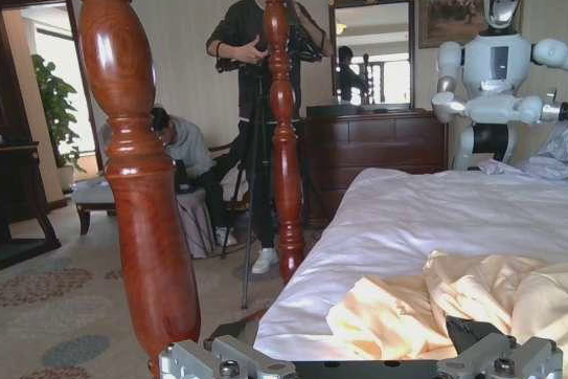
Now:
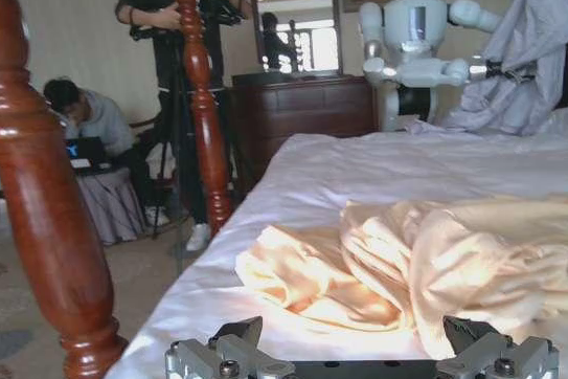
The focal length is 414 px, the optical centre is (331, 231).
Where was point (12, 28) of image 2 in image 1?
[146, 80]
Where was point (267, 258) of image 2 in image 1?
[362, 313]
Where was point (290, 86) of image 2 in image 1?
[362, 118]
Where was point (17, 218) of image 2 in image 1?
[127, 249]
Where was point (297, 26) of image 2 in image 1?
[371, 59]
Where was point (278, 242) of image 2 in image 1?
[372, 296]
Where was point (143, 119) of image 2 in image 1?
[221, 144]
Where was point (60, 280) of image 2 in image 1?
[156, 308]
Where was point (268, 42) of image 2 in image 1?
[342, 75]
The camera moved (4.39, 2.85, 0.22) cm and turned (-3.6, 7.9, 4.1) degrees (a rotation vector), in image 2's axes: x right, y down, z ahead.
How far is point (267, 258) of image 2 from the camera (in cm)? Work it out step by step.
Match in image 1: (362, 313)
Lens distortion: small
With the camera's turn undone = (362, 313) rotated by (3.6, -7.9, -4.1) degrees = (310, 286)
Disparity in x = 310 - 267 = 43 px
Pixels from centre = 310 - 331 = -21 px
Depth = (focal length * move right - pixels from centre * move ahead) / disparity = (414 * 4.39 - (-21) * 0.22) / 43 = (1817.46 - (-4.62)) / 43 = 1822.08 / 43 = 42.4 cm
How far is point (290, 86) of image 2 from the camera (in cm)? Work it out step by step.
Match in image 1: (362, 118)
Lens distortion: small
With the camera's turn undone = (362, 118) rotated by (3.6, -7.9, -4.1) degrees = (296, 90)
Disparity in x = 296 - 290 = 6 px, too small to triangulate
Depth ~ 313.2 cm
